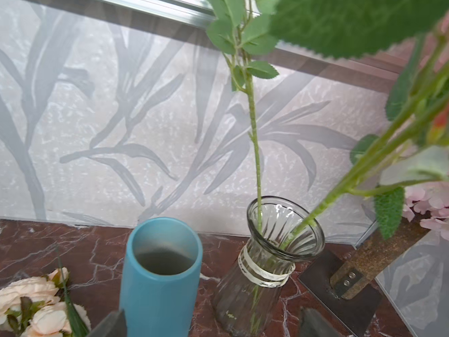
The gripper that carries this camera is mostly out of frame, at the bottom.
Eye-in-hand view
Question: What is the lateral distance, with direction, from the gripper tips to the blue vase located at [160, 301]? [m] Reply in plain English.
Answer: Measured left/right from the fingertips, the blue vase located at [160, 301] sits 0.047 m to the left.

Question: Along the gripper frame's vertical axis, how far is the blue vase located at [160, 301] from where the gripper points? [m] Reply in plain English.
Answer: The up/down move of the end effector in its own frame that lines it up with the blue vase located at [160, 301] is 0.083 m down.

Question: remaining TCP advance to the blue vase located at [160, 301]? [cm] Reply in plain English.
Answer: The gripper's remaining advance to be level with the blue vase located at [160, 301] is 7.8 cm.

